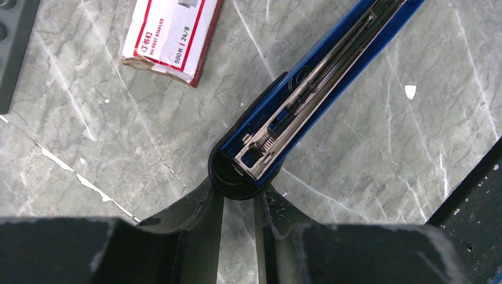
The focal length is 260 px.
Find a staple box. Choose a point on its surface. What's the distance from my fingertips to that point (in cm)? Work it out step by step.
Where the fingertips would meet: at (239, 173), depth ≈ 14.9 cm
Staple box: at (171, 26), depth ≈ 12.9 cm
Ahead = object depth − fingertip depth = 12.9 − 14.9 = -2.0 cm
Right of the fingertips ≈ -3.4 cm
Down from the fingertips ≈ -7.7 cm
Distance = √(ahead² + right² + down²) = √((-2.0)² + (-3.4)² + (-7.7)²) = 8.7 cm
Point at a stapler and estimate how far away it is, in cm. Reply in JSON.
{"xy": [331, 77], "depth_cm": 12.9}
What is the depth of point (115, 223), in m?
0.035
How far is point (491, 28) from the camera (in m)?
0.165
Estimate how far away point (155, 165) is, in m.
0.148
